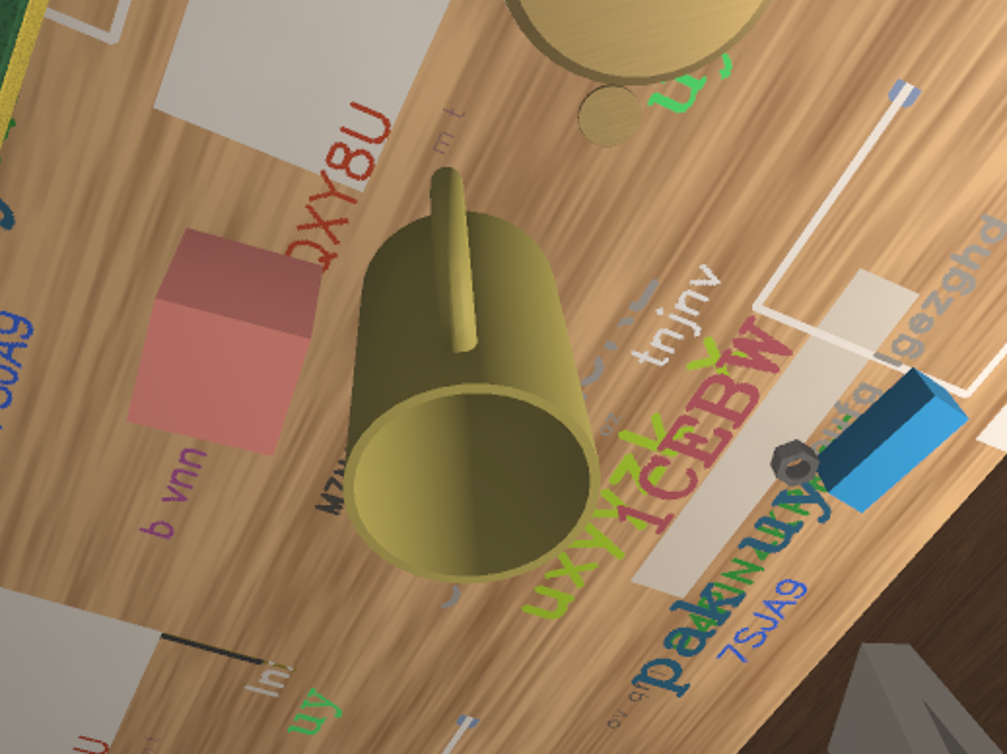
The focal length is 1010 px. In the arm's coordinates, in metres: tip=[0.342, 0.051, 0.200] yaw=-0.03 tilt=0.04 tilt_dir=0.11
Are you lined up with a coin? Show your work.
Coin: pixel (609, 115)
Spot straight below the gripper: (395, 27)
Error right in the image ≈ 0.072 m
Error up in the image ≈ -0.028 m
Image right, in the arm's axes = (cos(yaw), sin(yaw)) = (cos(-0.03), sin(-0.03)) = (1.000, -0.030)
Image up, in the arm's axes = (-sin(yaw), cos(yaw)) = (0.030, 1.000)
Move = error right · image right + error up · image up = 0.072 · (1.000, -0.030) + (-0.028) · (0.030, 1.000) = (0.071, -0.030) m
Target = tip + move = (0.342, 0.051) + (0.071, -0.030) = (0.413, 0.021) m
Length of the move = √(0.071² + (-0.030)²) = 0.077 m
Lined up (within 0.02 m)? 0.077 ≥ 0.02, so no
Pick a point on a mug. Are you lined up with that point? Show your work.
Mug: pixel (469, 449)
Spot straight below the gripper: (395, 27)
Error right in the image ≈ 0.025 m
Error up in the image ≈ -0.133 m
Image right, in the arm's axes = (cos(yaw), sin(yaw)) = (cos(-0.03), sin(-0.03)) = (1.000, -0.030)
Image up, in the arm's axes = (-sin(yaw), cos(yaw)) = (0.030, 1.000)
Move = error right · image right + error up · image up = 0.025 · (1.000, -0.030) + (-0.133) · (0.030, 1.000) = (0.021, -0.134) m
Target = tip + move = (0.342, 0.051) + (0.021, -0.134) = (0.363, -0.083) m
Length of the move = √(0.021² + (-0.134)²) = 0.136 m
Lined up (within 0.02 m)? 0.136 ≥ 0.02, so no
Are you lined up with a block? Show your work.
Block: pixel (226, 342)
Spot straight below the gripper: (395, 27)
Error right in the image ≈ -0.053 m
Error up in the image ≈ -0.088 m
Image right, in the arm's axes = (cos(yaw), sin(yaw)) = (cos(-0.03), sin(-0.03)) = (1.000, -0.030)
Image up, in the arm's axes = (-sin(yaw), cos(yaw)) = (0.030, 1.000)
Move = error right · image right + error up · image up = -0.053 · (1.000, -0.030) + (-0.088) · (0.030, 1.000) = (-0.056, -0.086) m
Target = tip + move = (0.342, 0.051) + (-0.056, -0.086) = (0.286, -0.035) m
Length of the move = √((-0.056)² + (-0.086)²) = 0.103 m
Lined up (within 0.02 m)? 0.103 ≥ 0.02, so no
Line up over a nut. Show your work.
Nut: pixel (799, 469)
Spot straight below the gripper: (395, 27)
Error right in the image ≈ 0.165 m
Error up in the image ≈ -0.179 m
Image right, in the arm's axes = (cos(yaw), sin(yaw)) = (cos(-0.03), sin(-0.03)) = (1.000, -0.030)
Image up, in the arm's axes = (-sin(yaw), cos(yaw)) = (0.030, 1.000)
Move = error right · image right + error up · image up = 0.165 · (1.000, -0.030) + (-0.179) · (0.030, 1.000) = (0.160, -0.184) m
Target = tip + move = (0.342, 0.051) + (0.160, -0.184) = (0.502, -0.133) m
Length of the move = √(0.160² + (-0.184)²) = 0.244 m
Lined up already (within 0.02 m)? 0.244 ≥ 0.02, so no
